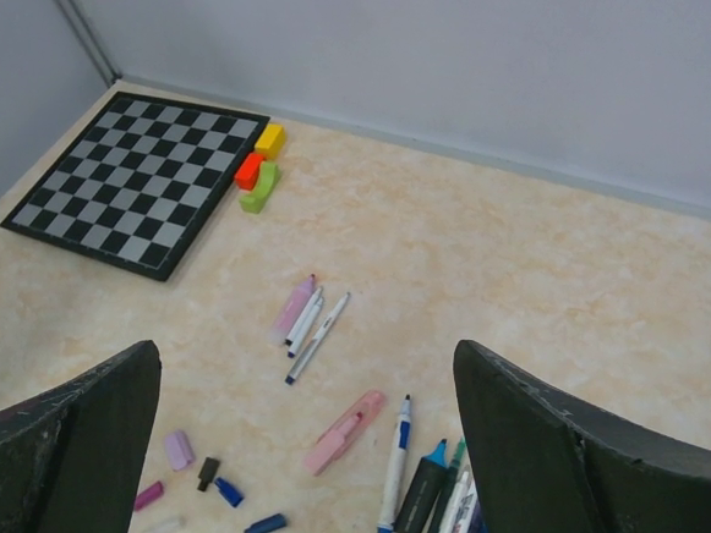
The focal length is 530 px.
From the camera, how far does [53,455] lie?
0.081 meters

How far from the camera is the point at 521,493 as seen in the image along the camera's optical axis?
0.331 feet

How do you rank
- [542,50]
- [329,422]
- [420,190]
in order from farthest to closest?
[420,190]
[542,50]
[329,422]

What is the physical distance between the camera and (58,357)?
0.646 meters

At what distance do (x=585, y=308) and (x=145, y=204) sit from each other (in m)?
0.593

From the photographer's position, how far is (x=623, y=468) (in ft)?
0.227

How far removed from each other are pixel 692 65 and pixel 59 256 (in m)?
0.812

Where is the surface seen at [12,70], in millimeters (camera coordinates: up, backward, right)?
(329, -848, -573)

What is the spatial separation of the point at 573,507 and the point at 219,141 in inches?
31.29

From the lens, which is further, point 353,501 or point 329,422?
point 329,422

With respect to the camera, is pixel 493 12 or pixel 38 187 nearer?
pixel 493 12

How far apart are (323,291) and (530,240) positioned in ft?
0.852

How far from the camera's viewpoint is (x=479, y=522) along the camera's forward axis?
0.485 meters

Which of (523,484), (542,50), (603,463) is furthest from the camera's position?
(542,50)

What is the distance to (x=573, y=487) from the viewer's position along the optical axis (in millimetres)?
82

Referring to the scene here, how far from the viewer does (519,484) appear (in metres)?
0.103

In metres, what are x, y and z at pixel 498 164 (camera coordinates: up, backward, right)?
(0.139, -0.734, 0.193)

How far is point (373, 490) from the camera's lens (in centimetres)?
51.7

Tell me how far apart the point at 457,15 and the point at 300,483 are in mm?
541

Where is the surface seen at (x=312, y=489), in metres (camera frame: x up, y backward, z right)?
(-0.224, -0.524, -0.043)

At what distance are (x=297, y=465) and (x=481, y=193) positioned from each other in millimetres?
411

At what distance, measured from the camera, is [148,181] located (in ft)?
2.542

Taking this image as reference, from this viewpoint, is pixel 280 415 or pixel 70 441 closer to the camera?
pixel 70 441
